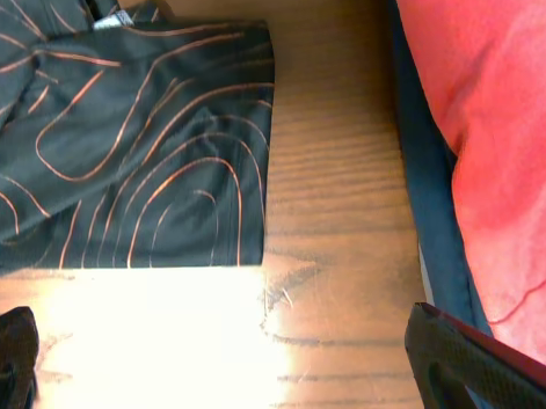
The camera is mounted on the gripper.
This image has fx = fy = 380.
fingertip plane to the red garment seen at (511, 143) ... 3.6 inches
claw alignment to the red garment seen at (511, 143) ... Right: 5.2 inches, then up: 1.0 inches
